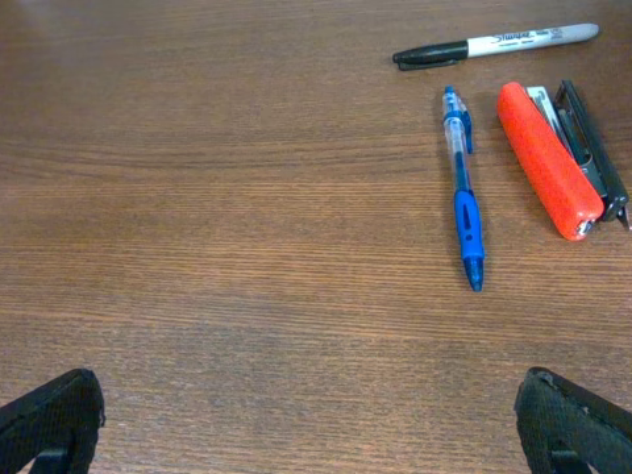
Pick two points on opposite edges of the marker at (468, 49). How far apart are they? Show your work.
Actual size ≈ 13.6 cm
Edges: (395, 62), (598, 28)
Size in pixels = √((598 − 395)² + (62 − 28)²) = 206 px
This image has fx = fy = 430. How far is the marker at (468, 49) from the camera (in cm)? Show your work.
Depth = focal length × actual size ÷ size in pixels = 430 × 13.6 ÷ 206 = 28.4 cm
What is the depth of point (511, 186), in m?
0.24
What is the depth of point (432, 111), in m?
0.28
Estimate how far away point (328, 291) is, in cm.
22.2
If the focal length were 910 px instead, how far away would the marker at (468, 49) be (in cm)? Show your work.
Depth = focal length × actual size ÷ size in pixels = 910 × 13.6 ÷ 206 = 60.1 cm
